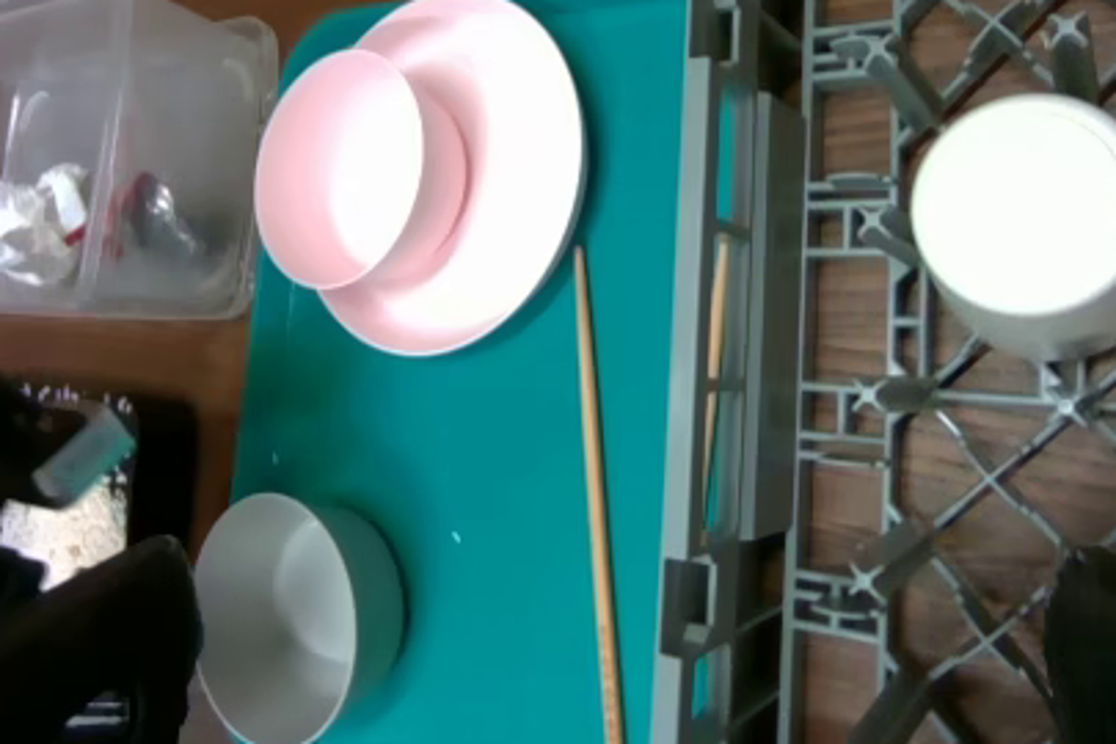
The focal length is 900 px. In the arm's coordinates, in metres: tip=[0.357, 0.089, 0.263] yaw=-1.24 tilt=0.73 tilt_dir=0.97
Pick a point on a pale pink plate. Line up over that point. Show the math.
Pale pink plate: pixel (475, 56)
Where the gripper would land: (962, 448)
Error right in the image ≈ -0.229 m
Error up in the image ≈ 0.187 m
Image right, in the arm's axes = (cos(yaw), sin(yaw)) = (cos(-1.24), sin(-1.24)) = (0.325, -0.946)
Image up, in the arm's axes = (-sin(yaw), cos(yaw)) = (0.946, 0.325)
Move = error right * image right + error up * image up = -0.229 * (0.325, -0.946) + 0.187 * (0.946, 0.325) = (0.102, 0.277) m
Target = tip + move = (0.357, 0.089) + (0.102, 0.277) = (0.459, 0.366) m
Distance to move = sqrt(0.102^2 + 0.277^2) = 0.295 m
Lined up before the move (within 0.02 m)? 0.295 >= 0.02, so no
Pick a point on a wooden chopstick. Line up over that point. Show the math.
Wooden chopstick: pixel (585, 323)
Where the gripper would land: (962, 448)
Error right in the image ≈ -0.163 m
Error up in the image ≈ 0.050 m
Image right, in the arm's axes = (cos(yaw), sin(yaw)) = (cos(-1.24), sin(-1.24)) = (0.325, -0.946)
Image up, in the arm's axes = (-sin(yaw), cos(yaw)) = (0.946, 0.325)
Move = error right * image right + error up * image up = -0.163 * (0.325, -0.946) + 0.050 * (0.946, 0.325) = (-0.006, 0.170) m
Target = tip + move = (0.357, 0.089) + (-0.006, 0.170) = (0.351, 0.259) m
Distance to move = sqrt((-0.006)^2 + 0.170^2) = 0.170 m
Lined up before the move (within 0.02 m)? 0.170 >= 0.02, so no
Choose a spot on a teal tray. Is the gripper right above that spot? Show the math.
Teal tray: pixel (434, 442)
Where the gripper would land: (962, 448)
Error right in the image ≈ -0.254 m
Error up in the image ≈ -0.008 m
Image right, in the arm's axes = (cos(yaw), sin(yaw)) = (cos(-1.24), sin(-1.24)) = (0.325, -0.946)
Image up, in the arm's axes = (-sin(yaw), cos(yaw)) = (0.946, 0.325)
Move = error right * image right + error up * image up = -0.254 * (0.325, -0.946) + (-0.008) * (0.946, 0.325) = (-0.090, 0.238) m
Target = tip + move = (0.357, 0.089) + (-0.090, 0.238) = (0.267, 0.327) m
Distance to move = sqrt((-0.090)^2 + 0.238^2) = 0.254 m
Lined up (within 0.02 m)? 0.254 >= 0.02, so no
